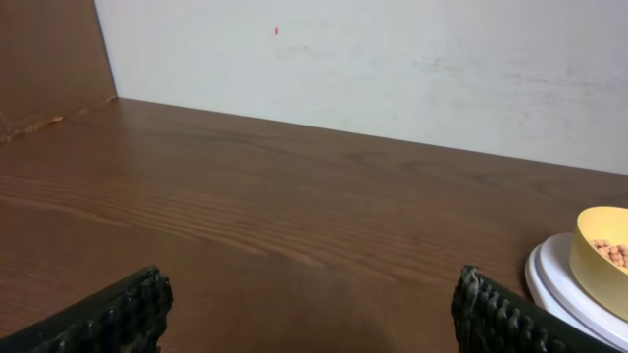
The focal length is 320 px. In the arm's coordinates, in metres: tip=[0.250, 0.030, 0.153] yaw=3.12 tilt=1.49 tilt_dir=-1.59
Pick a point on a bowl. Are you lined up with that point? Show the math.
Bowl: pixel (602, 221)
Where the gripper would land if lowered straight down: below the image
Gap right in the image ≈ 0.278 m
Gap up in the image ≈ 0.172 m
Image right, in the arm's axes = (cos(yaw), sin(yaw)) = (cos(3.12), sin(3.12)) = (-1.000, 0.022)
Image up, in the arm's axes = (-sin(yaw), cos(yaw)) = (-0.022, -1.000)
Move = gap right * image right + gap up * image up = 0.278 * (-1.000, 0.022) + 0.172 * (-0.022, -1.000) = (-0.282, -0.166) m
New position = tip + move = (0.250, 0.030) + (-0.282, -0.166) = (-0.032, -0.136) m
Length of the move = sqrt((-0.282)^2 + (-0.166)^2) = 0.327 m
Lined up (within 0.02 m)? 0.327 >= 0.02, so no
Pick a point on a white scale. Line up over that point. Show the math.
White scale: pixel (559, 294)
Where the gripper would land if lowered straight down: below the image
Gap right in the image ≈ 0.220 m
Gap up in the image ≈ 0.119 m
Image right, in the arm's axes = (cos(yaw), sin(yaw)) = (cos(3.12), sin(3.12)) = (-1.000, 0.022)
Image up, in the arm's axes = (-sin(yaw), cos(yaw)) = (-0.022, -1.000)
Move = gap right * image right + gap up * image up = 0.220 * (-1.000, 0.022) + 0.119 * (-0.022, -1.000) = (-0.223, -0.114) m
New position = tip + move = (0.250, 0.030) + (-0.223, -0.114) = (0.027, -0.084) m
Length of the move = sqrt((-0.223)^2 + (-0.114)^2) = 0.250 m
Lined up to begin with (within 0.02 m)? 0.250 >= 0.02, so no
